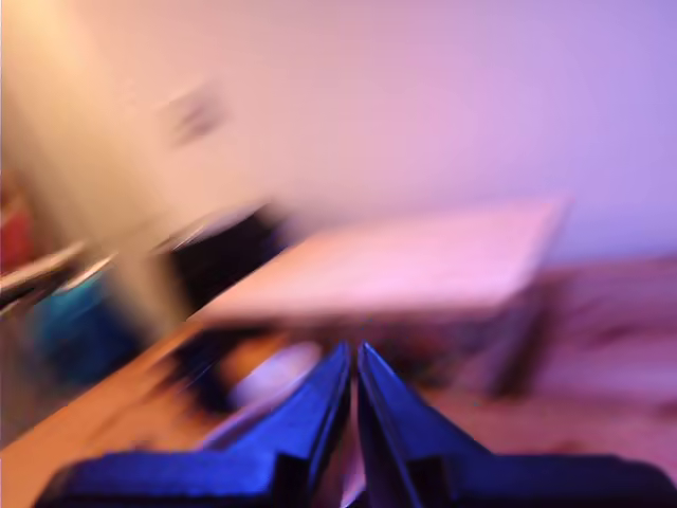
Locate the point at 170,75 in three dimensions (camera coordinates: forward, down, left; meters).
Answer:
(0.986, -0.364, 0.354)

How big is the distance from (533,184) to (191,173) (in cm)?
72.1

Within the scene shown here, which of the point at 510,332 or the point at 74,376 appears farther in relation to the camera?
the point at 74,376

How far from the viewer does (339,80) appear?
81.6 centimetres

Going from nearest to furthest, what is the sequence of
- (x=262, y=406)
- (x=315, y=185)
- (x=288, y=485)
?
(x=288, y=485) < (x=262, y=406) < (x=315, y=185)

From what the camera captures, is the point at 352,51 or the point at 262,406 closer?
the point at 262,406

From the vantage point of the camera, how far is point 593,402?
0.485 meters

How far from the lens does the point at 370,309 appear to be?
20.79 inches

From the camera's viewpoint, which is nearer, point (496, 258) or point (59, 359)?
point (496, 258)

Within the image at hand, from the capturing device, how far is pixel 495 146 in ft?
2.429

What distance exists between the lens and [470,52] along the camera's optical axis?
0.701 meters

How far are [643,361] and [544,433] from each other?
5.94 inches

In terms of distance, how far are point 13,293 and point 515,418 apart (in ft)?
5.838

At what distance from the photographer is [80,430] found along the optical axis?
0.794m

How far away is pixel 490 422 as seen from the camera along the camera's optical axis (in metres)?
0.505

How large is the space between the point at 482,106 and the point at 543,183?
0.148 metres

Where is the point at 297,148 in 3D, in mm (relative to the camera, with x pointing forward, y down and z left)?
(915, -201, 89)

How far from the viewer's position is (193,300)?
0.855 meters

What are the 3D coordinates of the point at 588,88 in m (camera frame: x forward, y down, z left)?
(0.650, -0.223, -0.327)

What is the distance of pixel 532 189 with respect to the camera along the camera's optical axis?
0.741 m

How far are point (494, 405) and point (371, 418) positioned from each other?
0.477 meters

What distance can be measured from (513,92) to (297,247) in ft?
1.499

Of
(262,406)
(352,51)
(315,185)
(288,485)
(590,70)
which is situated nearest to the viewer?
(288,485)
